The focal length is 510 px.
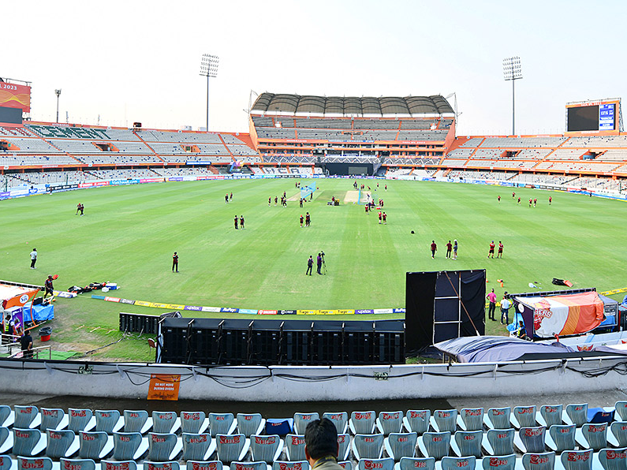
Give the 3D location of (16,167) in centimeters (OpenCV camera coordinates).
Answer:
(-4523, -1032, 8223)

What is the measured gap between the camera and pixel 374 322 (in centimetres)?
1353

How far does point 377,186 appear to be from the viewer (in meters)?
73.7

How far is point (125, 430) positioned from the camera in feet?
27.2

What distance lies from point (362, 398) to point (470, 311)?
597cm

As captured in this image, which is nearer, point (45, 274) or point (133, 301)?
point (133, 301)

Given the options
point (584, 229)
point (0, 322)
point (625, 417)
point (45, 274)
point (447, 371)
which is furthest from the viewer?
point (584, 229)

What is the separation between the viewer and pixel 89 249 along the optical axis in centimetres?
2985

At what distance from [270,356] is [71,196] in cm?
5667

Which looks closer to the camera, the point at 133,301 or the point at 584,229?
the point at 133,301

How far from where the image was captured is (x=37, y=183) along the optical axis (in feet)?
252

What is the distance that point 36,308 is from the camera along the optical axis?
18127 millimetres

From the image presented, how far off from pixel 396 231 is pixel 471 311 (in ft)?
70.9

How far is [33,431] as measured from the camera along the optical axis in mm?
7628

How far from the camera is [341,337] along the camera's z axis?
505 inches

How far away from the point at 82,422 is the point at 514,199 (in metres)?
58.2

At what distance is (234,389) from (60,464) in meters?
3.44

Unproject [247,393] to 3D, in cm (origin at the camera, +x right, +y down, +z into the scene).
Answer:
(-125, 303, 992)

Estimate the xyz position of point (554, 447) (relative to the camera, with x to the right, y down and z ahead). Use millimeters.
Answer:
(3575, 3162, 7307)

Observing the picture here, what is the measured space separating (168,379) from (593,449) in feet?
24.7

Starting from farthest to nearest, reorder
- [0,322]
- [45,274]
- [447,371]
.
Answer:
[45,274] > [0,322] > [447,371]

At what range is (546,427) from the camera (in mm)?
7934

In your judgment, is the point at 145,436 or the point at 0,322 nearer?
the point at 145,436
